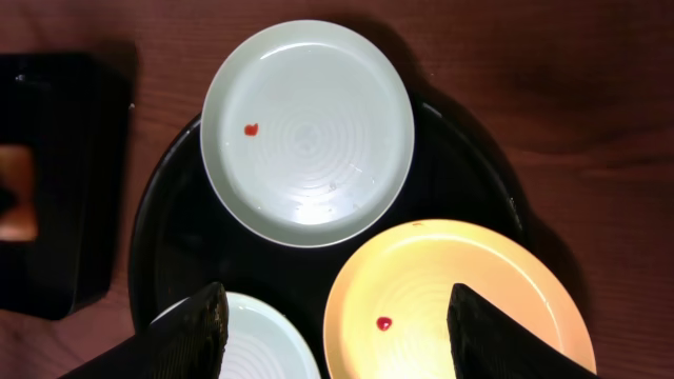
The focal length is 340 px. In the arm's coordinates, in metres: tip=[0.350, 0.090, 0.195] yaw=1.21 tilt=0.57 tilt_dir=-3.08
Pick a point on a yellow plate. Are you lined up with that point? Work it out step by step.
Yellow plate: at (411, 284)
Going straight down, the gripper lands at: (393, 250)
Error right in the image: about 0.013 m
Error up in the image: about -0.028 m
Image right, in the arm's axes = (cos(yaw), sin(yaw)) = (cos(1.21), sin(1.21)) = (0.353, 0.936)
Image up, in the arm's axes = (-sin(yaw), cos(yaw)) = (-0.936, 0.353)
Move = error right * image right + error up * image up = 0.013 * (0.353, 0.936) + (-0.028) * (-0.936, 0.353) = (0.031, 0.002) m
Goal = tip + move = (0.350, 0.090) + (0.031, 0.002) = (0.381, 0.092) m
Distance to move = sqrt(0.031^2 + 0.002^2) = 0.031 m
Lined up (within 0.02 m)? 0.031 >= 0.02, so no
